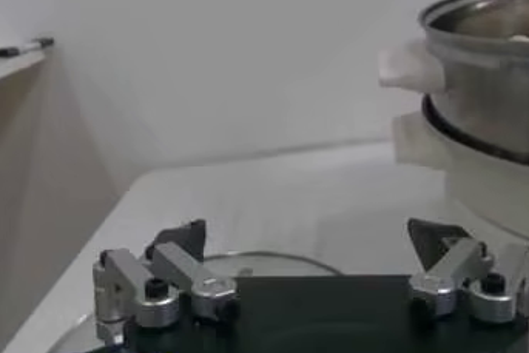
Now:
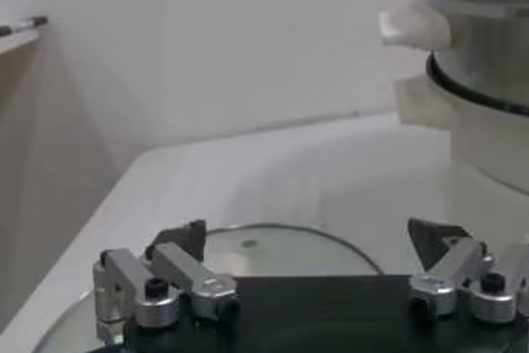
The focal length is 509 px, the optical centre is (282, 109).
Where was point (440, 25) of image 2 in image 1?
[435, 68]
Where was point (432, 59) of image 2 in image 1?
[427, 99]
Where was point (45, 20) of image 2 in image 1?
[51, 42]
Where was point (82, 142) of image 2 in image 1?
[83, 162]
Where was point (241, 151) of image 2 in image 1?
[240, 176]
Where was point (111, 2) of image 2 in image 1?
[117, 26]
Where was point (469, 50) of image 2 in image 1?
[462, 95]
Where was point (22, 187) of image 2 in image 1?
[21, 204]
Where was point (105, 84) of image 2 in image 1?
[108, 105]
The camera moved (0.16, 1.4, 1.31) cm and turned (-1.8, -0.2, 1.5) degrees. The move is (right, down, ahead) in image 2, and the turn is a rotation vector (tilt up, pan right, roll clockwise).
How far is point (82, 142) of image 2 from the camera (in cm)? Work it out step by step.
Match in image 1: (83, 162)
Lens distortion: small
Corrected for the turn = (83, 162) rotated by (1.8, 0.2, -1.5) degrees = (87, 151)
Parallax in y = 151 - 142 = 9 px, too small to triangulate
Depth by eye ≈ 78.1 cm
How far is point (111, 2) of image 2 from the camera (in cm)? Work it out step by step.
Match in image 1: (117, 26)
Lens distortion: small
Corrected for the turn = (117, 26) rotated by (1.8, 0.2, -1.5) degrees = (116, 14)
Parallax in y = 14 - 2 = 12 px
Pixels from centre = 14 - 109 = -95 px
Depth = (focal length · move down - pixels from centre · move ahead) / parallax = (509 · 1.4 - (-95) · 1.31) / 12 = (712.6 - (-124.45)) / 12 = 837.05 / 12 = 69.8 cm
